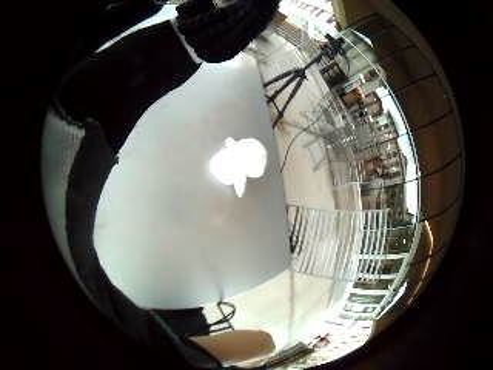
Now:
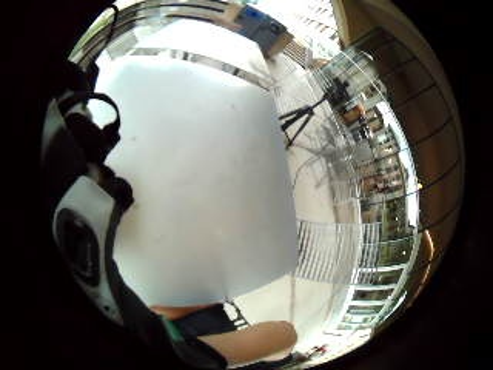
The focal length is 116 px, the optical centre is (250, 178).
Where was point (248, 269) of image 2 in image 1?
[216, 273]
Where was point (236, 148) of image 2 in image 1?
[197, 109]
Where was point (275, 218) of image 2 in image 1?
[254, 203]
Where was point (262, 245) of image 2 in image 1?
[235, 242]
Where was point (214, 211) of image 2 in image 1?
[159, 194]
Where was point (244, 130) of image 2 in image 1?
[211, 89]
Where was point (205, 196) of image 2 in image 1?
[147, 172]
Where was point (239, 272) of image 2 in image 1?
[203, 277]
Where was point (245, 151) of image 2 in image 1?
[210, 112]
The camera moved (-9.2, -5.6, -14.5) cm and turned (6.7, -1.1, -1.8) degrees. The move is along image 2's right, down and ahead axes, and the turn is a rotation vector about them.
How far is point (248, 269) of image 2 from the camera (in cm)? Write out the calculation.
Same point in image 1: (216, 273)
Lens distortion: too large to triangulate
Estimated depth ≈ 37.2 cm
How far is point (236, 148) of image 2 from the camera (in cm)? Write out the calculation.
Same point in image 1: (197, 109)
Lens distortion: too large to triangulate
Estimated depth ≈ 47.1 cm
